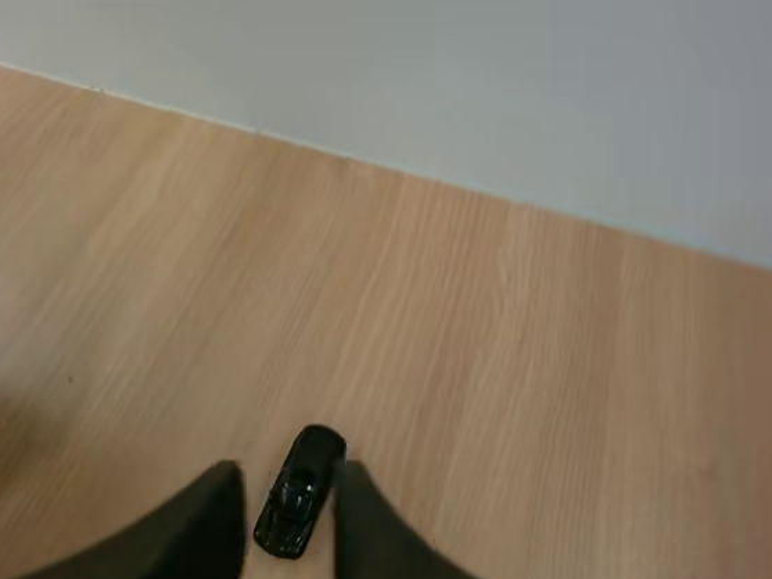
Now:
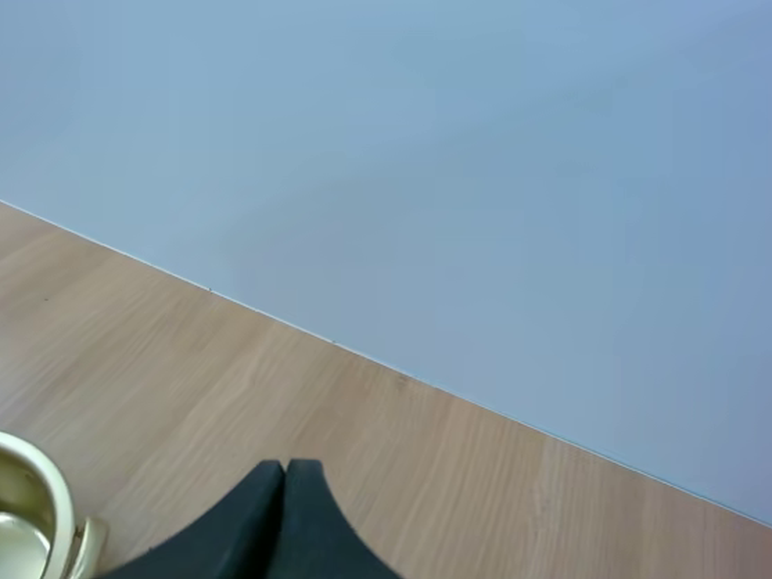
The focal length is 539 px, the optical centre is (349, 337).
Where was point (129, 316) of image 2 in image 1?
[7, 134]
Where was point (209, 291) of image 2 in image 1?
[101, 92]
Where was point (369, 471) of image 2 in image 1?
[310, 265]
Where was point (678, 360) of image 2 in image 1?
[661, 65]
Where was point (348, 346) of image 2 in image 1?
[274, 133]
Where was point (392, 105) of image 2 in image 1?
out of view
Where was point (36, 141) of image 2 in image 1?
out of view
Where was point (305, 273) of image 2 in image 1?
[200, 40]
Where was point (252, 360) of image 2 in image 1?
[163, 164]
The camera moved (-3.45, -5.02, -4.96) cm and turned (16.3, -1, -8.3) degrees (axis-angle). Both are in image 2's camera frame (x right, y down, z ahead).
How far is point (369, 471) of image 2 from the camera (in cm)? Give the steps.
Same point in image 1: (310, 265)
Lens distortion: small
Corrected for the turn = (310, 265) rotated by (-16.3, 1, 8.3) degrees = (319, 415)
Shift in y = 415 − 471 = -56 px
Pixels from centre = 415 − 337 = 78 px
Depth = (focal length × move down − pixels from centre × move ahead) ÷ shift = (539 × (-5.02) − 78 × (-4.96)) ÷ (-56) = (-2705.78 − (-386.88)) ÷ (-56) = -2318.9 ÷ (-56) = 41.4 cm
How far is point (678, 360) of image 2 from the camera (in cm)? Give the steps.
Same point in image 1: (661, 65)
Lens distortion: small
Corrected for the turn = (661, 65) rotated by (-16.3, 1, 8.3) degrees = (670, 278)
Shift in y = 278 − 360 = -82 px
Pixels from centre = 278 − 337 = -59 px
Depth = (focal length × move down − pixels from centre × move ahead) ÷ shift = (539 × (-5.02) − (-59) × (-4.96)) ÷ (-82) = (-2705.78 − 292.64) ÷ (-82) = -2998.42 ÷ (-82) = 36.6 cm
